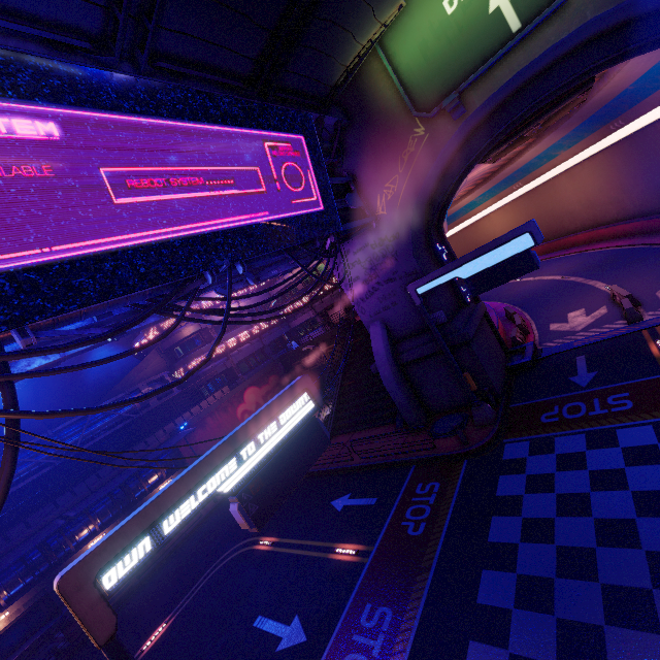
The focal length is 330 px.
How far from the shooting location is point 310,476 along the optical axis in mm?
20375

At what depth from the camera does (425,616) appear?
8977 mm

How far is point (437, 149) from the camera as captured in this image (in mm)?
13961

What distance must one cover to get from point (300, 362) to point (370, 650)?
27.9 metres

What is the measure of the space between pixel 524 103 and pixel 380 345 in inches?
492

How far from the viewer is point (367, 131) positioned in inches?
597

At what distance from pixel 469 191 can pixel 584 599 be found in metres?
43.1

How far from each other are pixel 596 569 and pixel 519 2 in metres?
16.5

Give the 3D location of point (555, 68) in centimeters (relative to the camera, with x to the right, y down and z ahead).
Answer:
(890, -1032, 1303)

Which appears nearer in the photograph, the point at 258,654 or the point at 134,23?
the point at 134,23

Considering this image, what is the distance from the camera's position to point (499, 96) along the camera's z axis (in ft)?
42.8

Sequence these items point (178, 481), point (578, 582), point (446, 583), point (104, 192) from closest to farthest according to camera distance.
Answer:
1. point (178, 481)
2. point (104, 192)
3. point (578, 582)
4. point (446, 583)

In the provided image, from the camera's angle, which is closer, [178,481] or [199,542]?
[178,481]

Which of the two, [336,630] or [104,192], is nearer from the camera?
[104,192]

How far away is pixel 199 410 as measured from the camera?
2966 cm

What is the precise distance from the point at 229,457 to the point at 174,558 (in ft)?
66.3

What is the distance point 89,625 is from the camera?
4.06 metres

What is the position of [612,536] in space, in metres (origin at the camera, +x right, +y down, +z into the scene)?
(7.04, 5.16, 8.24)

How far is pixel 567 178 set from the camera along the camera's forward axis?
106 ft

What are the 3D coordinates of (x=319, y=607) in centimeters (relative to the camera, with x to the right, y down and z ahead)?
(-37, 938, 1114)

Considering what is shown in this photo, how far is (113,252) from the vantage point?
6617 mm

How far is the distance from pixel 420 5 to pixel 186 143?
10624 millimetres

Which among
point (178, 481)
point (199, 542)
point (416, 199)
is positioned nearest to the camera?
point (178, 481)
